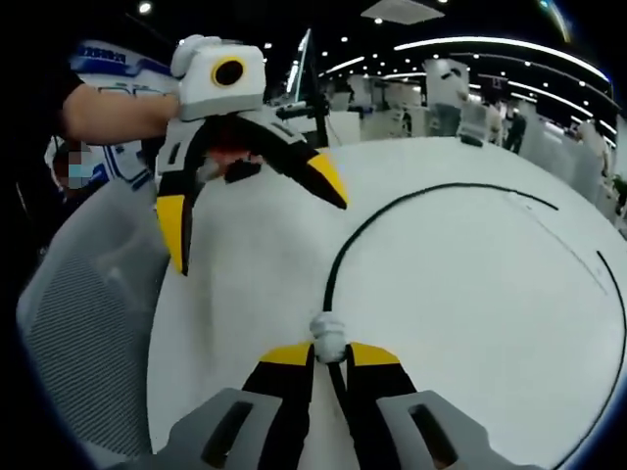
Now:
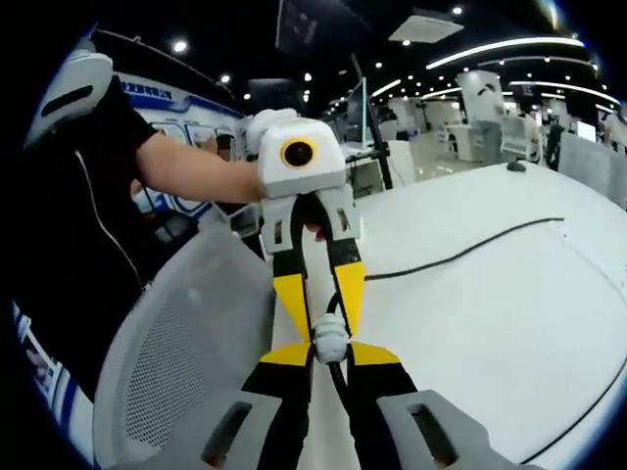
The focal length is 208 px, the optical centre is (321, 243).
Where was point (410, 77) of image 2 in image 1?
[375, 56]
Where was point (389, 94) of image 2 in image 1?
[350, 70]
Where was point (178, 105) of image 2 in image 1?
[131, 68]
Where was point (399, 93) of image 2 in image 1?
[360, 70]
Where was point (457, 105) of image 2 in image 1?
[418, 89]
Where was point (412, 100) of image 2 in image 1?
[373, 79]
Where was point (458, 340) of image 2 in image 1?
[383, 328]
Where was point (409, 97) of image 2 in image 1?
[370, 75]
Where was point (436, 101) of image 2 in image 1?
[398, 83]
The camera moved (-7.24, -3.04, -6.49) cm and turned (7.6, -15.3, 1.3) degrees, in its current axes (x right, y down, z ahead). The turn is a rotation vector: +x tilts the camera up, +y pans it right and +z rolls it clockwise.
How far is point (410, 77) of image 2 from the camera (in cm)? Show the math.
Match in image 1: (375, 56)
Lens distortion: too large to triangulate
Depth ≈ 381.5 cm
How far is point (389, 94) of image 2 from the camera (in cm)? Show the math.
Match in image 1: (350, 70)
Lens distortion: too large to triangulate
Depth ≈ 427.8 cm
